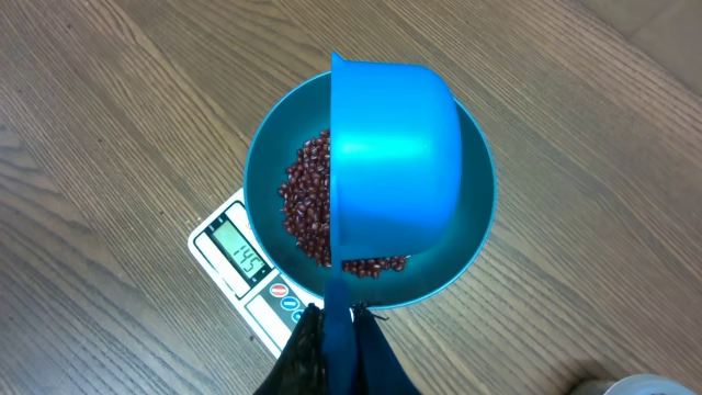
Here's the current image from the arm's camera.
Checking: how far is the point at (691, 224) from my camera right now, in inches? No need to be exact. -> The depth is 13 inches.
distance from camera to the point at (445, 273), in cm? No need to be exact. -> The camera is 23 centimeters from the point at (445, 273).
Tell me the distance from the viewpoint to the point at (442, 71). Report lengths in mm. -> That's 370 millimeters.
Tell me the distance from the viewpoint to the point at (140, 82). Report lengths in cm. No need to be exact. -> About 36 centimeters from the camera.
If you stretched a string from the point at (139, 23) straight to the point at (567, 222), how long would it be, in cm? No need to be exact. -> It comes to 48 centimeters.
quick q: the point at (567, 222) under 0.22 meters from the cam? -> no
